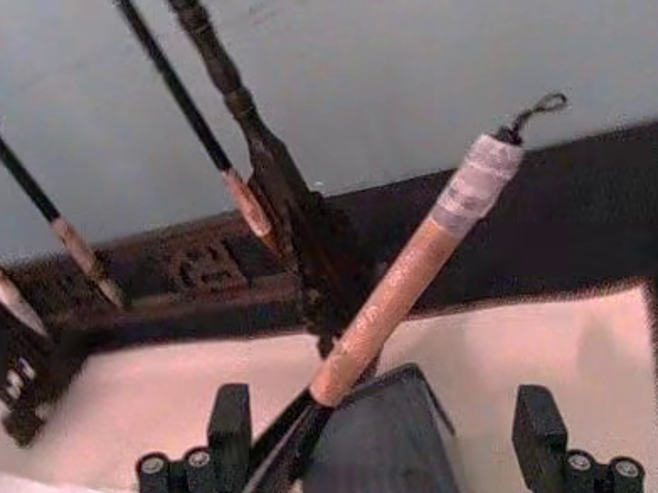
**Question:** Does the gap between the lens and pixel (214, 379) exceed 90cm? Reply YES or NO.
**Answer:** NO

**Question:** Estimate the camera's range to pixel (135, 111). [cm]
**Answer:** 55.1cm

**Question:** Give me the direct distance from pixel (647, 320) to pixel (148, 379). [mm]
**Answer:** 313mm

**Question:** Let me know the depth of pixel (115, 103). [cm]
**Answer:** 55.1cm

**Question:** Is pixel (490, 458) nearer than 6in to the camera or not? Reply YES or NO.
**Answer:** NO

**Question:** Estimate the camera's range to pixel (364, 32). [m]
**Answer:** 0.446m

